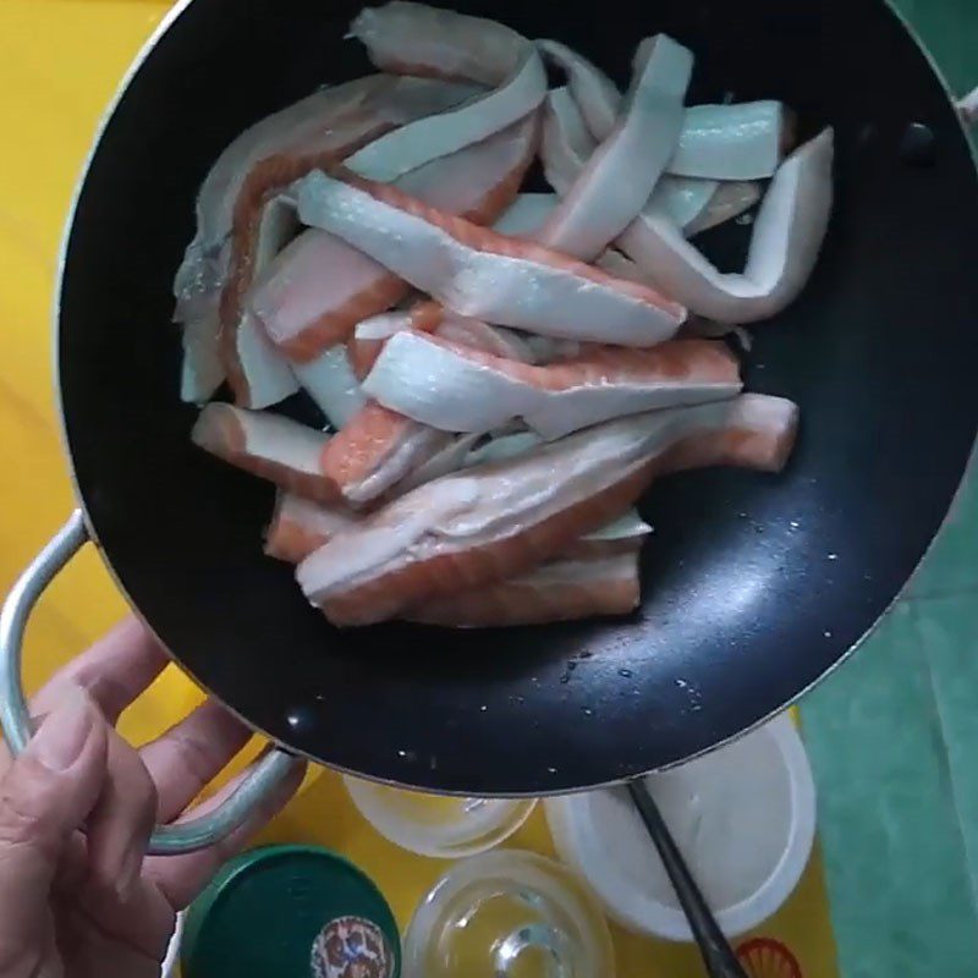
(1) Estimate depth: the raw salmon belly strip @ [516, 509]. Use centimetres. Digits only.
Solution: 73.6
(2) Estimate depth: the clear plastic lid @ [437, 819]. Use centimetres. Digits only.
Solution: 81.7
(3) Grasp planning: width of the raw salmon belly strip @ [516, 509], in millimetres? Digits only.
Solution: 38
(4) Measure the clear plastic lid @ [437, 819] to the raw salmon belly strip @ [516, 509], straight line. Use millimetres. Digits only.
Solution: 154
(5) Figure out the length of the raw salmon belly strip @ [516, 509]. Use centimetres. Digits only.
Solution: 19.1
